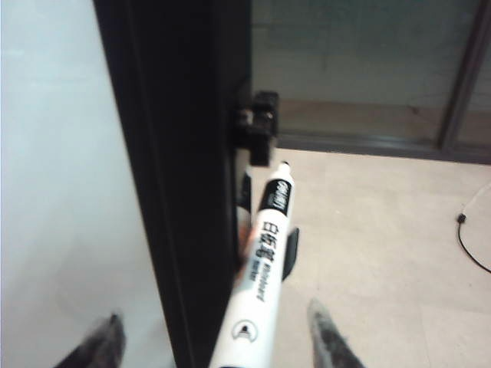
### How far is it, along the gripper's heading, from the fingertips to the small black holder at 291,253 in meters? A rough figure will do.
Roughly 0.04 m.

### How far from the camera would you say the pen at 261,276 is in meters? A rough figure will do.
Roughly 0.11 m.

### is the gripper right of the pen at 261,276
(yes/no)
No.

